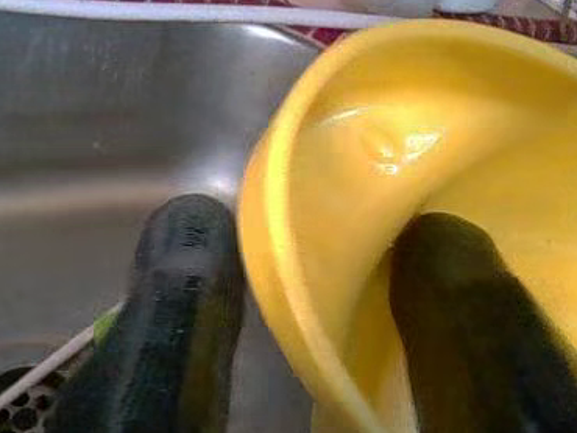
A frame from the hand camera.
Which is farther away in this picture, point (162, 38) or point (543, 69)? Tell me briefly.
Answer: Of point (162, 38) and point (543, 69), the one sitting further away is point (162, 38).
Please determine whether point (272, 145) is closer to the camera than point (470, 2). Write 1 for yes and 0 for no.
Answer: 1
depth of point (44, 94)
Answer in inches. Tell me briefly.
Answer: Point (44, 94) lies at roughly 14.0 inches from the camera.
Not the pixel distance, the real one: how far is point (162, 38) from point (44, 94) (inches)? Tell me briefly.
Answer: The Euclidean distance from point (162, 38) to point (44, 94) measures 3.0 inches.
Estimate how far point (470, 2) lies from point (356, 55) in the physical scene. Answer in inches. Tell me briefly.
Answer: Point (470, 2) lies at a distance from point (356, 55) of about 17.6 inches.
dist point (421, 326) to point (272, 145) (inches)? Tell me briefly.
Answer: The Euclidean distance from point (421, 326) to point (272, 145) measures 1.3 inches.
